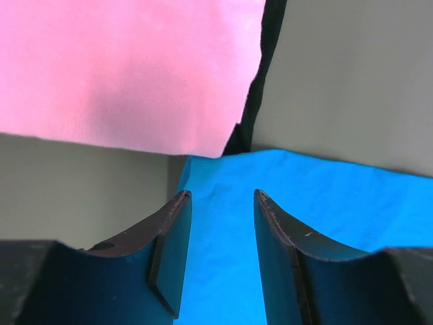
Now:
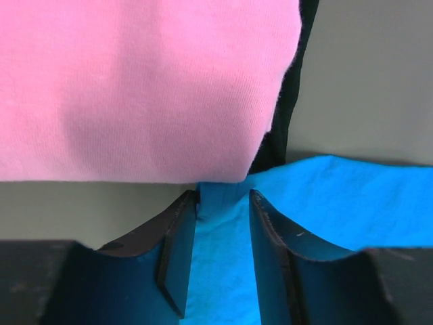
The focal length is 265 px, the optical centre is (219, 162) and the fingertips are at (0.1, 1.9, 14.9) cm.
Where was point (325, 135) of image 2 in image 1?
[279, 133]
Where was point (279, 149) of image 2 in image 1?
[246, 139]
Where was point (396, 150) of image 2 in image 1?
[330, 149]
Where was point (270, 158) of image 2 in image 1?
[239, 145]
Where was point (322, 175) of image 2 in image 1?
[277, 164]
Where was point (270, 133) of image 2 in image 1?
[239, 125]
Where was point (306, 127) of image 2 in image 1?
[267, 125]
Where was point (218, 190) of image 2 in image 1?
[201, 165]
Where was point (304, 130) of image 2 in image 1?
[264, 127]
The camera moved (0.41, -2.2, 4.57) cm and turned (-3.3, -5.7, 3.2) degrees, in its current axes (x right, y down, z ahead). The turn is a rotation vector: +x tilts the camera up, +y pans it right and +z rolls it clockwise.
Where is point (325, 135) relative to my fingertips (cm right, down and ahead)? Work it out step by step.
Same point in image 1: (279, 133)
Lens distortion: small
Without the rotation = (279, 133) rotated by (3.3, 5.7, -3.2) degrees = (306, 112)
Shift in y = 112 - 135 = -23 px
Pixels from centre = 112 - 162 = -50 px
Depth = (focal length * move down - pixels from centre * move ahead) / shift = (265 * (-2.2) - (-50) * 4.57) / (-23) = (-583 - (-228.5)) / (-23) = -354.5 / (-23) = 15.4 cm
Right of the camera = (x - centre x) * depth / focal length = (325 - 219) * 15.4 / 265 = 6.2 cm
Down from the camera = (y - centre y) * depth / focal length = (135 - 162) * 15.4 / 265 = -1.6 cm
From the fingertips = (right, down, depth) - fingertips = (6.2, -1.6, 15.4) - (0.1, 1.9, 14.9) = (6.1, -3.5, 0.5) cm
Is that point where the fingertips would close? no
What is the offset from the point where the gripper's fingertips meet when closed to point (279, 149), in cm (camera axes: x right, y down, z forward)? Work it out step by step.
Same point in image 1: (246, 139)
Lens distortion: small
Without the rotation = (246, 139) rotated by (3.3, 5.7, -3.2) degrees = (271, 121)
Shift in y = 121 - 149 = -28 px
Pixels from centre = 121 - 162 = -41 px
Depth = (focal length * move down - pixels from centre * move ahead) / shift = (265 * (-2.2) - (-41) * 4.57) / (-28) = (-583 - (-187.37)) / (-28) = -395.63 / (-28) = 14.1 cm
Right of the camera = (x - centre x) * depth / focal length = (279 - 219) * 14.1 / 265 = 3.2 cm
Down from the camera = (y - centre y) * depth / focal length = (149 - 162) * 14.1 / 265 = -0.7 cm
From the fingertips = (right, down, depth) - fingertips = (3.2, -0.7, 14.1) - (0.1, 1.9, 14.9) = (3.1, -2.6, -0.8) cm
Is that point where the fingertips would close? no
